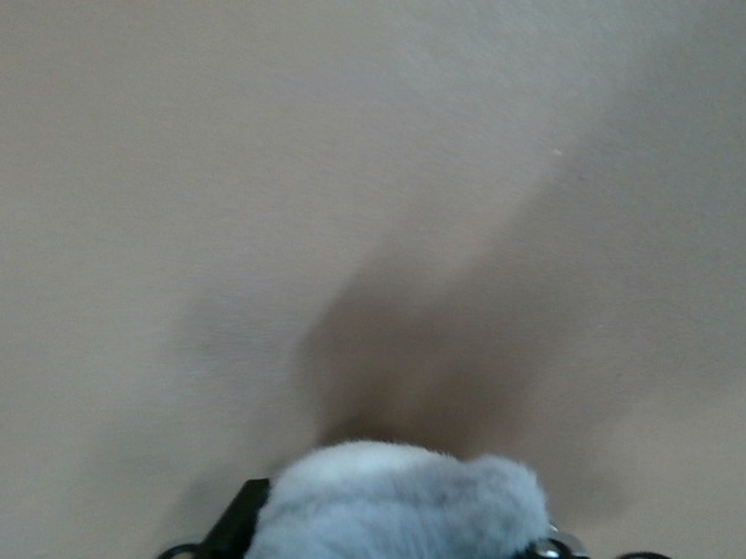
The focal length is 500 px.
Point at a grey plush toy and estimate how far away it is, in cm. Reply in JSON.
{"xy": [377, 532], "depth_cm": 12.0}
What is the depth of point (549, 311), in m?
0.160
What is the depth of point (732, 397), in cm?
16.3
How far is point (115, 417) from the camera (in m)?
0.171
